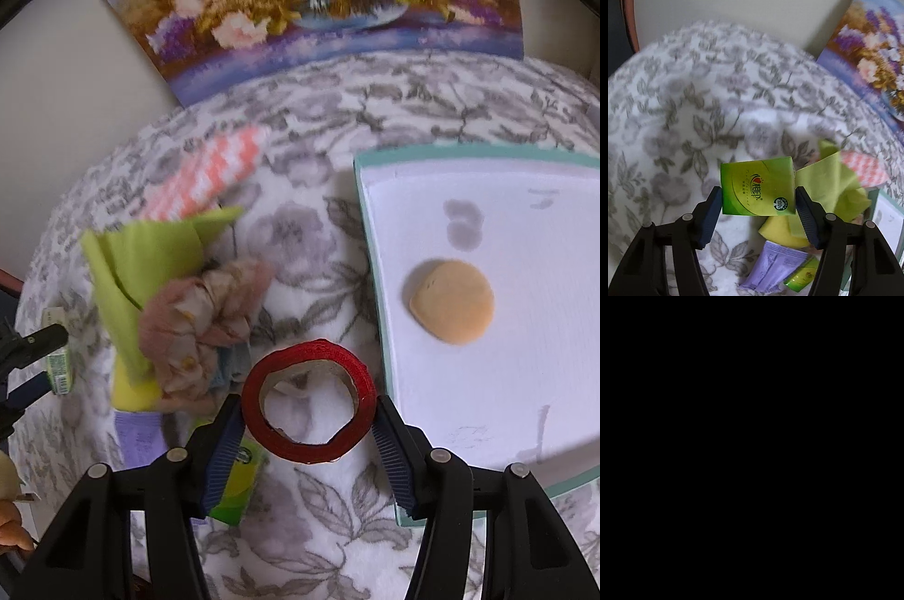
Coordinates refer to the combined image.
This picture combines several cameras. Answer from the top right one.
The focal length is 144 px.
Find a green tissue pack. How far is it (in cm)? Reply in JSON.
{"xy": [757, 187], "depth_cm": 10.6}
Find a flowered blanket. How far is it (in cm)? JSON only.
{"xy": [664, 122], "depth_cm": 20.5}
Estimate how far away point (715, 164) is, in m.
0.203
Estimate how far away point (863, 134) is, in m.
0.283
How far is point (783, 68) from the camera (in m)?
0.311
